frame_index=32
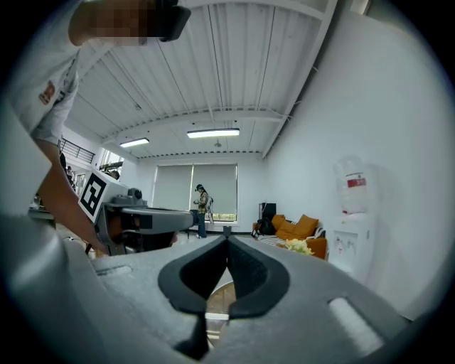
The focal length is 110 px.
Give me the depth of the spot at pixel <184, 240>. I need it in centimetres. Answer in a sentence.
The depth is 253 cm.
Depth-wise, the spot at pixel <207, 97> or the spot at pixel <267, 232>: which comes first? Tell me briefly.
Looks like the spot at pixel <207, 97>.
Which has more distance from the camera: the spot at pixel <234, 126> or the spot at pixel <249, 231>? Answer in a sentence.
The spot at pixel <249, 231> is further.
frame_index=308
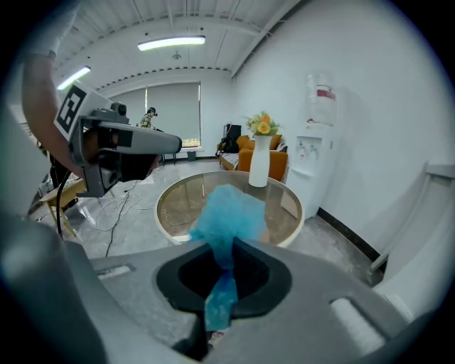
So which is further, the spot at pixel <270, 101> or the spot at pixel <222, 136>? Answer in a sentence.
The spot at pixel <222, 136> is deeper.
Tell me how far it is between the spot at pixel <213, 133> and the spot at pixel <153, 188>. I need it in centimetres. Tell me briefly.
Around 263 cm.
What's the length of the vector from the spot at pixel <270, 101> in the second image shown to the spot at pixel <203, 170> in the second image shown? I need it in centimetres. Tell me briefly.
Around 191 cm, point to point.
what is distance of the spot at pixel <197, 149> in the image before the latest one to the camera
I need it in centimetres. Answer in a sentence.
The spot at pixel <197, 149> in the image before the latest one sits about 372 cm away.
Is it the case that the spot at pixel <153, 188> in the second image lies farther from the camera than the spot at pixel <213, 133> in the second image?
no
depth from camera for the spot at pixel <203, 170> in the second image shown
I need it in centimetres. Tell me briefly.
Looks like 238 cm.
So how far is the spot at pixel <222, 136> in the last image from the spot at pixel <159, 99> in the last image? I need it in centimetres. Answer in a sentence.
It comes to 241 cm.
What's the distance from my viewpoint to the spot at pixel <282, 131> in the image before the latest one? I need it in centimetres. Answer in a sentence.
It's about 239 cm away.
